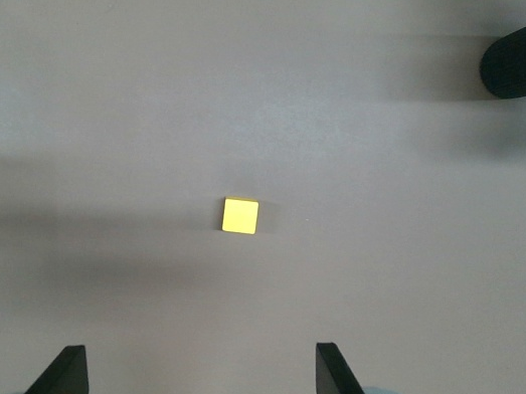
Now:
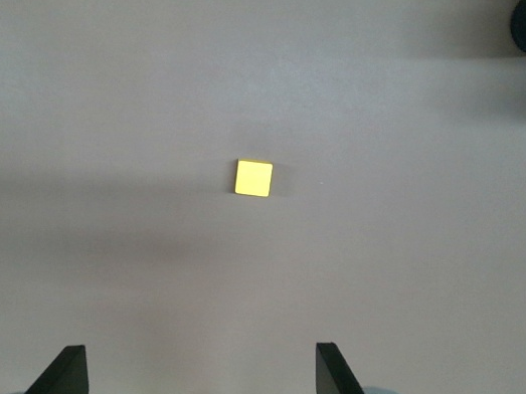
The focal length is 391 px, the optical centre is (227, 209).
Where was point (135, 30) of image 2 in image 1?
[126, 76]
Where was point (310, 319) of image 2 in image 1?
[299, 356]
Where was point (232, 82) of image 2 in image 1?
[219, 124]
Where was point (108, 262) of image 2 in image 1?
[96, 300]
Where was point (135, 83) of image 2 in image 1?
[126, 125]
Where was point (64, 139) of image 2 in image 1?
[56, 178]
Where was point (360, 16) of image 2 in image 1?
[339, 62]
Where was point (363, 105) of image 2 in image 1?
[345, 144]
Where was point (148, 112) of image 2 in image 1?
[138, 152]
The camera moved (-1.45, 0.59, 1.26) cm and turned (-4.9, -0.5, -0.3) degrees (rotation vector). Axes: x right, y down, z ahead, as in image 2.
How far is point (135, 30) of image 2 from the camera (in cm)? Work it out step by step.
Same point in image 1: (126, 76)
Lens distortion: small
With the camera's turn undone = (126, 76) rotated by (4.9, 0.5, 0.3) degrees = (127, 37)
Shift in x = 127 - 135 = -8 px, too small to triangulate
Depth by eye ≈ 57.8 cm
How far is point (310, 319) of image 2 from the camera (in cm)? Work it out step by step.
Same point in image 1: (299, 356)
Lens distortion: small
With the camera's turn undone = (299, 356) rotated by (4.9, 0.5, 0.3) degrees = (300, 320)
Shift in x = 300 - 310 = -10 px
Pixels from centre = 300 - 227 = 73 px
Depth = (focal length × move right - pixels from centre × move ahead) / shift = (391 × (-1.45) - 73 × 1.26) / (-10) = (-566.95 - 91.98) / (-10) = -658.93 / (-10) = 65.9 cm
